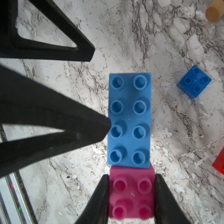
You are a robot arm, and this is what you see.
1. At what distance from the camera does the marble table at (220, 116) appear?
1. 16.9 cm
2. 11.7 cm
1. 16.9 cm
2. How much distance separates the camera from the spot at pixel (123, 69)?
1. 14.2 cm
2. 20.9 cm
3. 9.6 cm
2. 20.9 cm
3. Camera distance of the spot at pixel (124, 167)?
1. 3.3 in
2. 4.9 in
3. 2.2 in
1. 3.3 in
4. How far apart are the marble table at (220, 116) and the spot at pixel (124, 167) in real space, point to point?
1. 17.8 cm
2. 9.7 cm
1. 17.8 cm
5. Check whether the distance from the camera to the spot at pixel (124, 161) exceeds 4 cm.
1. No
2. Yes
2. Yes
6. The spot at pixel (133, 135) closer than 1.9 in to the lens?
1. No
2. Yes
1. No
